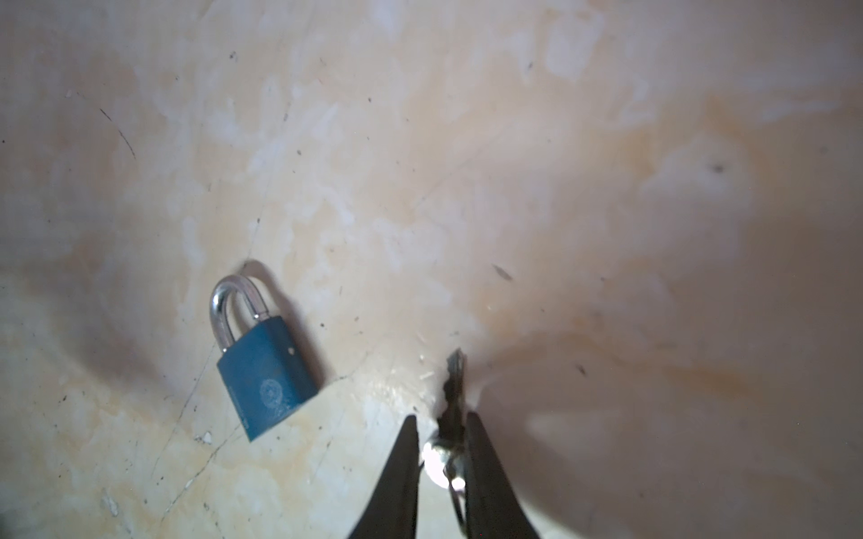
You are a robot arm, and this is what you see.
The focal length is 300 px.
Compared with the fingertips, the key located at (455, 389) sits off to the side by 0.7 cm to the right.
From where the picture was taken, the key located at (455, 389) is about 10.1 cm away.
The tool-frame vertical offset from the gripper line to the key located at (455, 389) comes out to 0.7 cm up.
